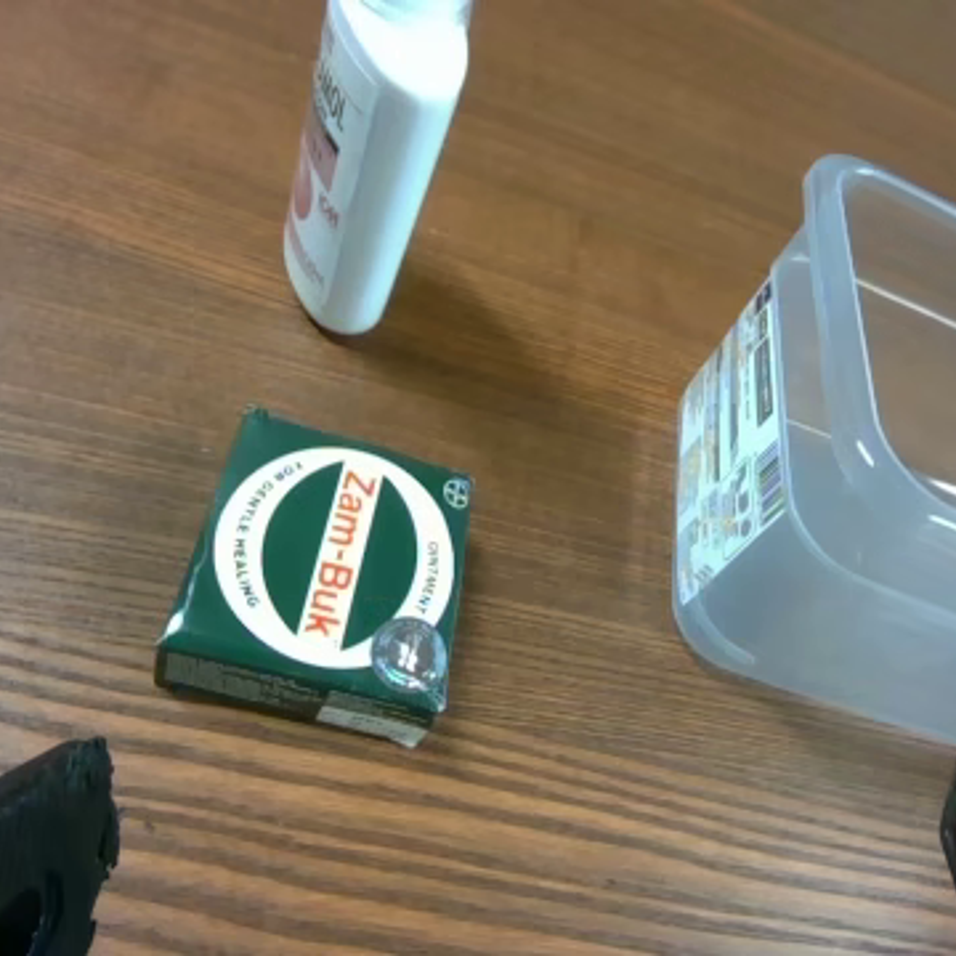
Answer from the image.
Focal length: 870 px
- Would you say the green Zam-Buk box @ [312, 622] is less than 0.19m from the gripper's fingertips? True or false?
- true
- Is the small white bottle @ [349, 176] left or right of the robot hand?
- From what I can see, left.
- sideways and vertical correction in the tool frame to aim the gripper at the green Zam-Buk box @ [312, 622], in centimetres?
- Move 4.8cm left and 3.9cm down.
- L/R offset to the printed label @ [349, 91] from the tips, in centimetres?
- I'd say 4.4cm left.
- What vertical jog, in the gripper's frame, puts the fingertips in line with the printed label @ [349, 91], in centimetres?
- You'd move 6.5cm up.
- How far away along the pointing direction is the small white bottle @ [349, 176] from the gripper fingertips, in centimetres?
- Still 16.3cm.
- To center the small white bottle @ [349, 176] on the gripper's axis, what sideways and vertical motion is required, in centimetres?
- You'd move 4.8cm left and 4.4cm up.
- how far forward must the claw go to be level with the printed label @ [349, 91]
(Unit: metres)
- 0.154m.
